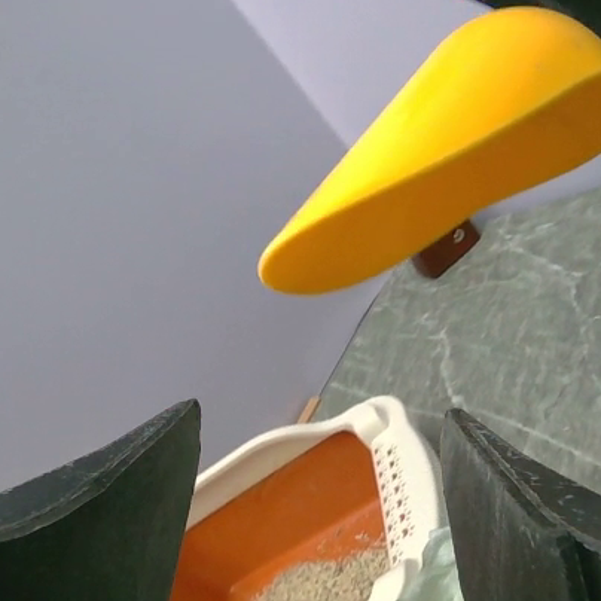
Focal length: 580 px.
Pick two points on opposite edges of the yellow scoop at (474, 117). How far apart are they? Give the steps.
Physical size ≈ 4.2 cm
Opposite edges: (437, 49), (514, 192)
Apparent size = √((514 - 437)² + (192 - 49)²) = 162 px
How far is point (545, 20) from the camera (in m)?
0.142
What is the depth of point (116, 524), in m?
0.097
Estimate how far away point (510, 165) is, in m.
0.138
